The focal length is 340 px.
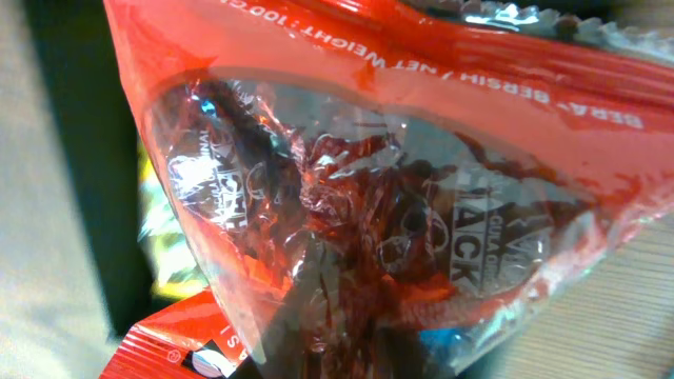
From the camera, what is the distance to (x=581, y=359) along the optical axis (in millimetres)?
213

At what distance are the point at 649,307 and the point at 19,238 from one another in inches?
18.64

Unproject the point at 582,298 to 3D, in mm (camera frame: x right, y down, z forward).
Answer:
(145, 64, 197)

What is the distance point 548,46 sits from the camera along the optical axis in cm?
14.6

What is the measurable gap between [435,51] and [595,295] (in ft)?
0.545

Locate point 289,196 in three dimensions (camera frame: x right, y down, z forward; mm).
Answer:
(-16, 3, 120)

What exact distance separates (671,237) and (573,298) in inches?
2.23

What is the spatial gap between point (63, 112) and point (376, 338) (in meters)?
0.261

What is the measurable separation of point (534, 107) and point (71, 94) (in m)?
0.270

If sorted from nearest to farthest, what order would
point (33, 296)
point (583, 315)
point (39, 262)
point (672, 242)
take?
1. point (672, 242)
2. point (583, 315)
3. point (39, 262)
4. point (33, 296)

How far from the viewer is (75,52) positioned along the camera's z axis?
0.212m

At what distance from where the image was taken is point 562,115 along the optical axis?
142 mm

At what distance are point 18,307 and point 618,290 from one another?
52.0 centimetres

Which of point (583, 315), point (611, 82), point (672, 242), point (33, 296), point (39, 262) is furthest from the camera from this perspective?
point (33, 296)

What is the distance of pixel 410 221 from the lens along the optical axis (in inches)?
4.60

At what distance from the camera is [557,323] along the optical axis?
0.207 meters

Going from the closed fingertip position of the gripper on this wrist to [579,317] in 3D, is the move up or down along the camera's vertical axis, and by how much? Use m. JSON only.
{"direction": "down", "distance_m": 0.043}

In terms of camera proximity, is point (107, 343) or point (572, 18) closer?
point (572, 18)

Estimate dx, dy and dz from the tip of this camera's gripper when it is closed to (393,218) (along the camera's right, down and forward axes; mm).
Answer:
(20, -24, 22)

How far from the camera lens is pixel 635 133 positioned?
0.137 metres

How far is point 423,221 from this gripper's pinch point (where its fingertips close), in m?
0.045

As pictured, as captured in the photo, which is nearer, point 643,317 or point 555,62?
point 555,62

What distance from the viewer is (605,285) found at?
190 mm

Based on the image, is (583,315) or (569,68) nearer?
(569,68)

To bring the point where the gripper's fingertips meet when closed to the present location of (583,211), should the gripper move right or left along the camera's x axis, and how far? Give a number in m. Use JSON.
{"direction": "right", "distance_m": 0.099}

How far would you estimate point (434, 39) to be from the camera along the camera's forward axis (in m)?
0.156

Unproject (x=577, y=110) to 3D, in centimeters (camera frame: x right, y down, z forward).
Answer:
(10.2, -3.3, 14.1)
